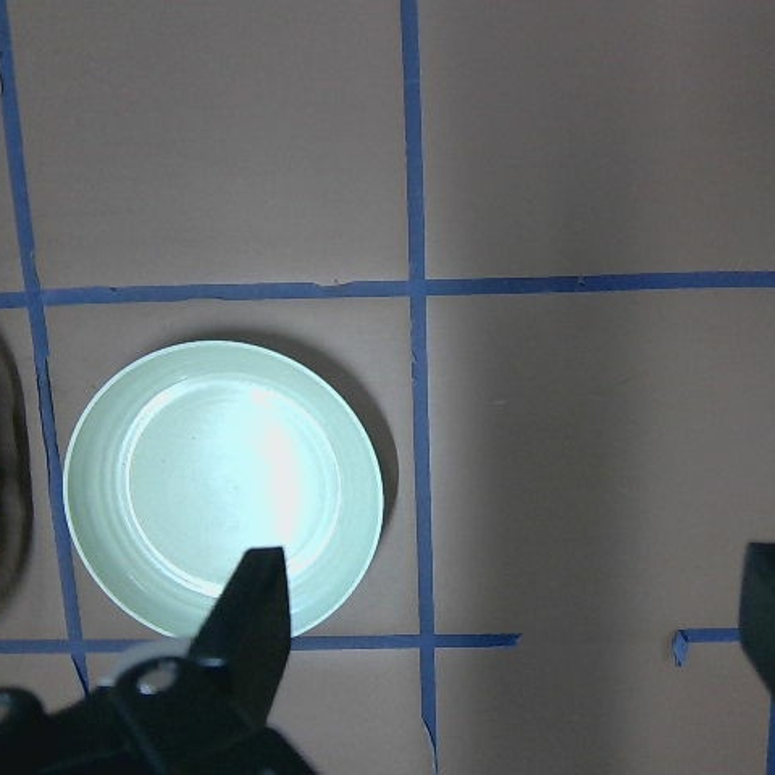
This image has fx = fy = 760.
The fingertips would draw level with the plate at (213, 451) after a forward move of 30.9 centimeters.
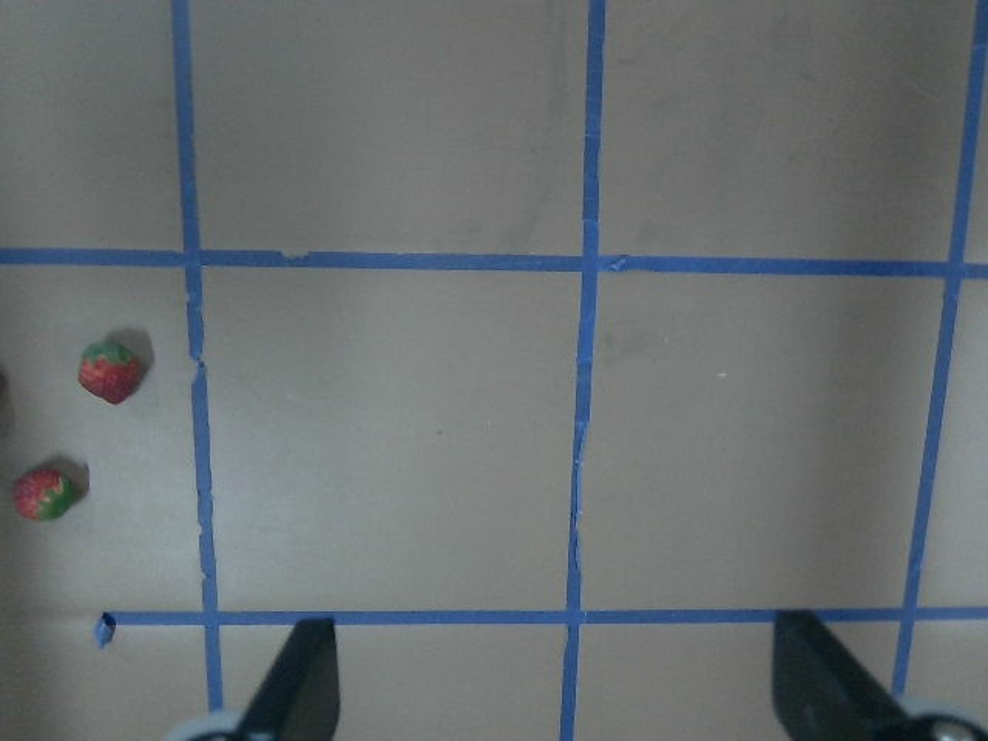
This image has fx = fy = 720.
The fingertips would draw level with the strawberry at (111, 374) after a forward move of 25.8 centimeters.
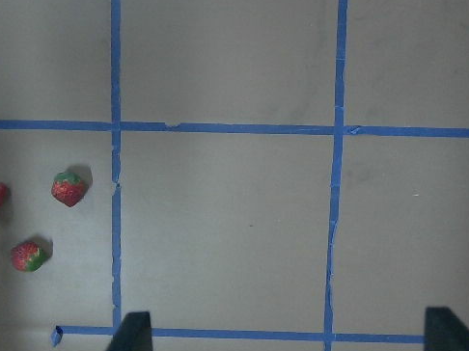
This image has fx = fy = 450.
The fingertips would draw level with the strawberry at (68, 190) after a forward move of 30.7 centimeters.
